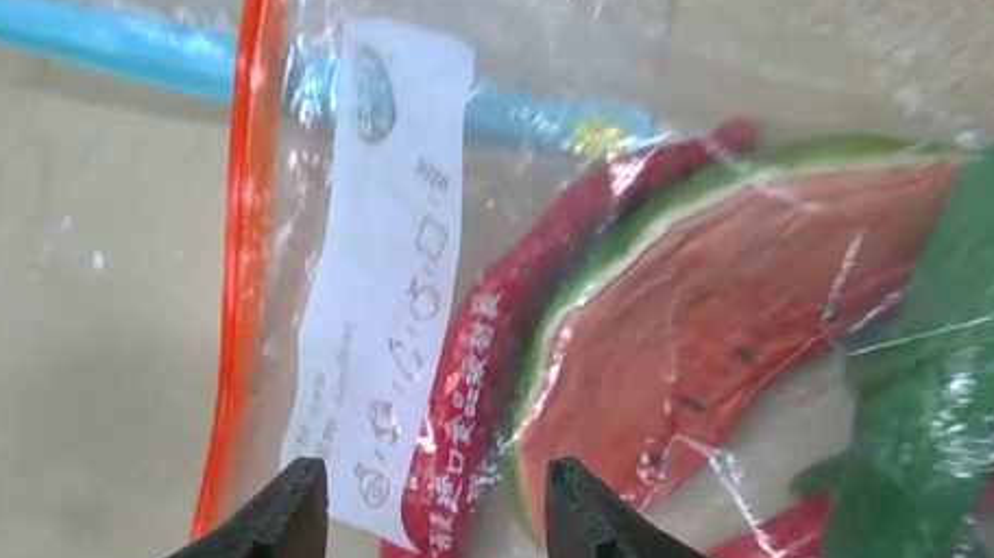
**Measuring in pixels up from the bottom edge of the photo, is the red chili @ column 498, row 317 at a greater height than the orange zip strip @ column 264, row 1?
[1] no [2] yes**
1

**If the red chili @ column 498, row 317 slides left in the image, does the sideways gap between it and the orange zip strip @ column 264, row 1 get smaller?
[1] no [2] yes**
2

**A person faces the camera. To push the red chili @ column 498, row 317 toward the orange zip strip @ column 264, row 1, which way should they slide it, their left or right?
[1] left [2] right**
2

